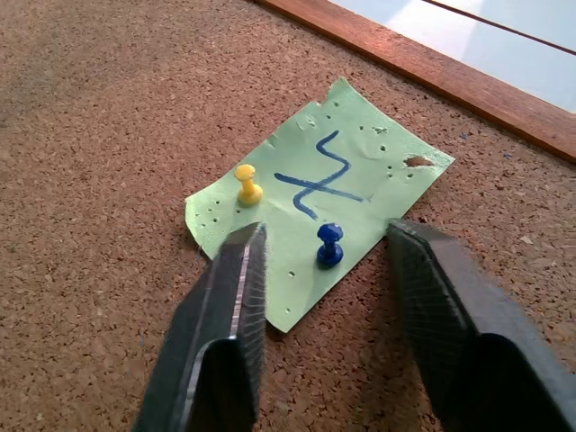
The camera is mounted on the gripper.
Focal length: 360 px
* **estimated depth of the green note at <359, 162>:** 118 mm
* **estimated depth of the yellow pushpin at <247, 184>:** 109 mm
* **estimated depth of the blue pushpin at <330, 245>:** 97 mm
